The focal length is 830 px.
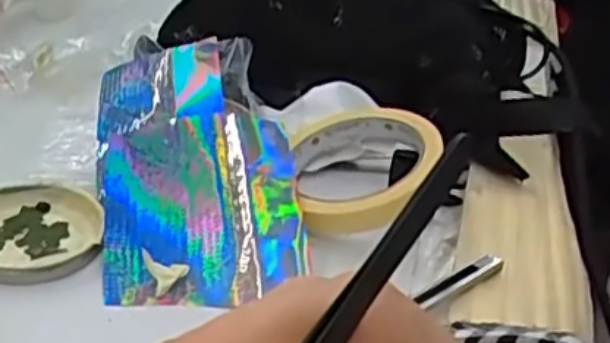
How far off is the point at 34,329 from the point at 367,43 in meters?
0.35

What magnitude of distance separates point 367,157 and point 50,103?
224 mm

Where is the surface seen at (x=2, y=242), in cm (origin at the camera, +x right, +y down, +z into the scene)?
(-15.6, 3.7, 41.5)

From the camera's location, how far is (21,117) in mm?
557

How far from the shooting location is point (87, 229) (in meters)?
0.43

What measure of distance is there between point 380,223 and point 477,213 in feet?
0.23

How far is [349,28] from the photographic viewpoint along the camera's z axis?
62.6 cm

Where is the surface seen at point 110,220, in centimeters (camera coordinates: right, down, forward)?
(-10.1, 2.6, 42.4)

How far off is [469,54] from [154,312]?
34.5 centimetres

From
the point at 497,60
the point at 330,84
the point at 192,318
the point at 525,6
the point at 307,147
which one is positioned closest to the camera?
the point at 192,318

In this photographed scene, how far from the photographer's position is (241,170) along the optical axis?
44.7 centimetres

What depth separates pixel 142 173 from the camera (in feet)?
1.48

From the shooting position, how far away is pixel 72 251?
0.41 m

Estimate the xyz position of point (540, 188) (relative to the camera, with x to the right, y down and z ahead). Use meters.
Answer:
(0.140, 0.010, 0.523)

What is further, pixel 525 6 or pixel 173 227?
pixel 525 6

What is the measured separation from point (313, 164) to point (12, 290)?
0.21m

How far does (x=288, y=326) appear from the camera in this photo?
139 mm

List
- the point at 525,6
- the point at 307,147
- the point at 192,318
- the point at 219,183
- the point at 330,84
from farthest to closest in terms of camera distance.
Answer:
the point at 525,6, the point at 330,84, the point at 307,147, the point at 219,183, the point at 192,318

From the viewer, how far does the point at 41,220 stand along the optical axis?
0.44 metres

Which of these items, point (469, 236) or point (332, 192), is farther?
point (332, 192)

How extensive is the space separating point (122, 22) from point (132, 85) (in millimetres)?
462

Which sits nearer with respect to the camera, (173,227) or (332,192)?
(173,227)

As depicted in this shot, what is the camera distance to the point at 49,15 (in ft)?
2.38
